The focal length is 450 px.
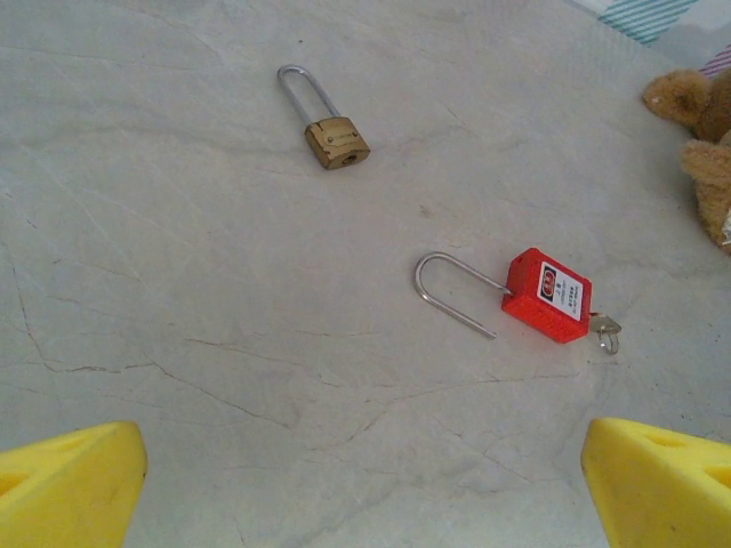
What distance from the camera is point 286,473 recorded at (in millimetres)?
177

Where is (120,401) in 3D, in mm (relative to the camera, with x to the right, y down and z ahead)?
(-89, 47, 166)

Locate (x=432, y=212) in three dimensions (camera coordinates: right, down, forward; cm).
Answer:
(4.4, -3.8, 27.1)

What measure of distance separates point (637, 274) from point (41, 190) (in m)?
0.368

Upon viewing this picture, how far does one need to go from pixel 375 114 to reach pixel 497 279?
13.1cm

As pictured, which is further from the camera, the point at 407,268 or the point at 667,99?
the point at 667,99

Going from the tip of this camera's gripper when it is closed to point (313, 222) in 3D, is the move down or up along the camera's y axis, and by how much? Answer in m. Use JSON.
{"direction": "up", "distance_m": 0.063}

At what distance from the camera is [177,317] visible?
0.187m

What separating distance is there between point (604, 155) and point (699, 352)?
174mm

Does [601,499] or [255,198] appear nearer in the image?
[601,499]

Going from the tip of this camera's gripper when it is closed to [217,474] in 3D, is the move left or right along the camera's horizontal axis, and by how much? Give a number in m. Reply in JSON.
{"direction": "left", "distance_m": 0.054}

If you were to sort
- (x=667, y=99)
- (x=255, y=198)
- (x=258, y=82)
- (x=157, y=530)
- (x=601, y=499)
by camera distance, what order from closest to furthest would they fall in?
1. (x=601, y=499)
2. (x=157, y=530)
3. (x=255, y=198)
4. (x=258, y=82)
5. (x=667, y=99)

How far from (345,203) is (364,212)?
0.47 inches

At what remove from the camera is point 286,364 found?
0.196 metres

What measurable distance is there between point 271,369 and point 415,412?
0.071m

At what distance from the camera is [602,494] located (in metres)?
0.087

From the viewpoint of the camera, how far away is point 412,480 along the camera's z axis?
19.6cm

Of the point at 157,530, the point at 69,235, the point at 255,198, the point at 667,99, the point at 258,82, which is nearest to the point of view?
the point at 157,530

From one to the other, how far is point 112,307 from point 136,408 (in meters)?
0.042

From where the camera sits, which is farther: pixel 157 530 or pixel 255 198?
pixel 255 198

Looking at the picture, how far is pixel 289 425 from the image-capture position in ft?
0.611

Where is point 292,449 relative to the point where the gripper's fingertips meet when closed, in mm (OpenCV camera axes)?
(-28, 36, 90)

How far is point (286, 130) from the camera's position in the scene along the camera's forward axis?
0.254 meters

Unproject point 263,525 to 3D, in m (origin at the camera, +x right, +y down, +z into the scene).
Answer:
(-0.036, 0.094, 0.167)

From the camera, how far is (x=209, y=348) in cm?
18.7

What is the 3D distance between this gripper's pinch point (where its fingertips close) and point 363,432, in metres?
0.110

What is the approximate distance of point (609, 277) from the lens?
1.023 ft
